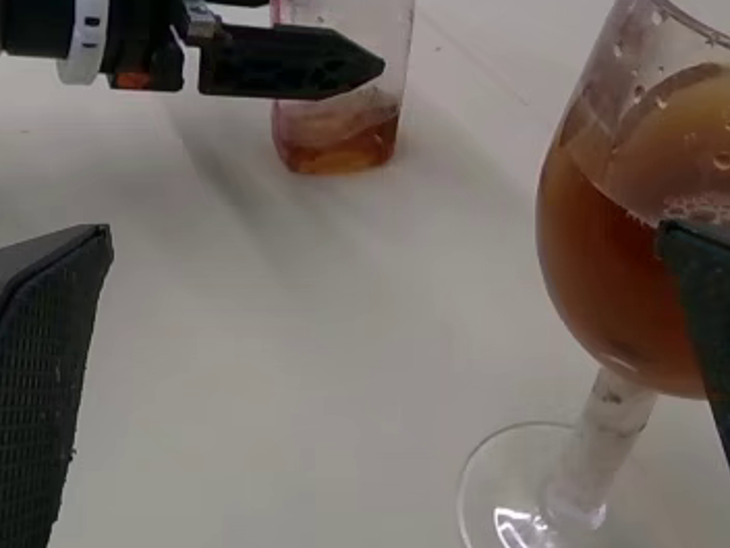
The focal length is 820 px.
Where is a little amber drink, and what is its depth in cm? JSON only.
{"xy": [332, 133], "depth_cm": 35.3}
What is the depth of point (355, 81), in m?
0.34
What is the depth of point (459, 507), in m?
0.24
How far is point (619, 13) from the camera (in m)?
0.15
